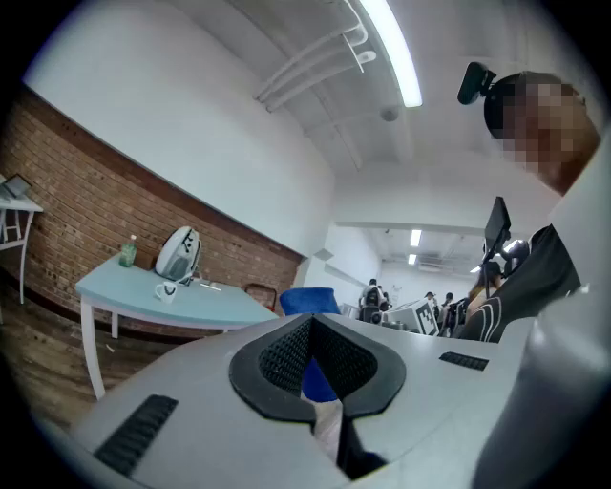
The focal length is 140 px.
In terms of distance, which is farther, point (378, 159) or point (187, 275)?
point (378, 159)

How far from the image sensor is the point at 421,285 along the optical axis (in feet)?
14.14

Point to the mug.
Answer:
(164, 292)

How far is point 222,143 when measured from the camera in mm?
1078

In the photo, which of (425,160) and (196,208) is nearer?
(196,208)

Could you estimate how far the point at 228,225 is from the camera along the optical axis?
54.51 inches

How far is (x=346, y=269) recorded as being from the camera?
329.7 centimetres

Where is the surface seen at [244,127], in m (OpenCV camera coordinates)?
(-0.672, -1.222, 1.196)

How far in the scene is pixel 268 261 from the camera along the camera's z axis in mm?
1834

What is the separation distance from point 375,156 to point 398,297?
15.971 feet

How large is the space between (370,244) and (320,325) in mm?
4901

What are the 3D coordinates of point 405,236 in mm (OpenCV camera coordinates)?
(2564, -203, 3436)

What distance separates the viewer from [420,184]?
169.2 centimetres

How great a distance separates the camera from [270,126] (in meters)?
1.42

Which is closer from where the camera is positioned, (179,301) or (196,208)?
(179,301)

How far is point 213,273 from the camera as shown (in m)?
1.30

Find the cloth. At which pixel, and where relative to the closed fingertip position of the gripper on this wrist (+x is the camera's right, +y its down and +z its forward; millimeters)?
(307, 299), offset (-9, 17, 66)

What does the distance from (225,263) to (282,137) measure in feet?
5.46

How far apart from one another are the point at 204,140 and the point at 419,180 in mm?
2648
